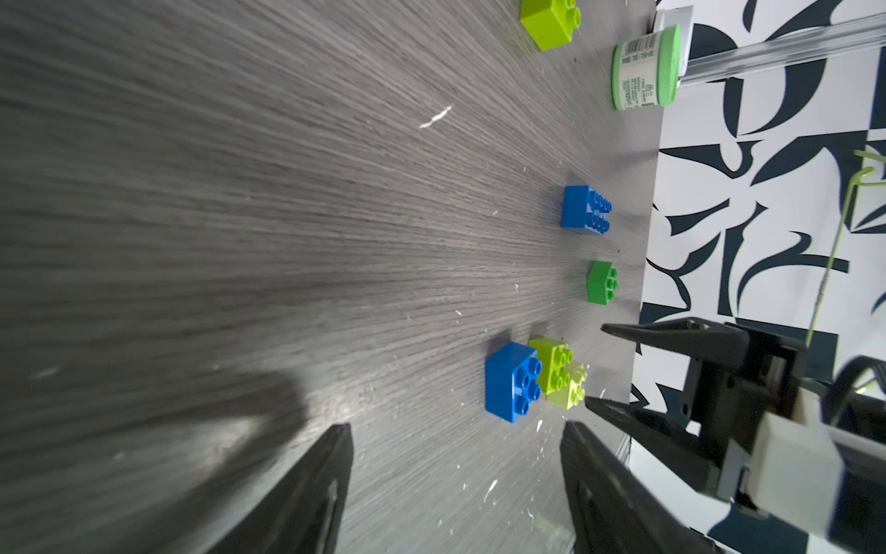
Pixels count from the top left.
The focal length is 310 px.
Is the gripper more to the left than the small blue brick at (515, 366) is?
(1) No
(2) Yes
2
Is the gripper more to the left than the lime green brick at (549, 18) is?
(1) No
(2) Yes
2
What forward advance puts the fingertips level with the lime green brick at (549, 18)?
(1) 0.085 metres
(2) 0.146 metres
2
Let me know the depth of the small blue brick at (515, 366).
(1) 0.082 metres
(2) 0.174 metres
2
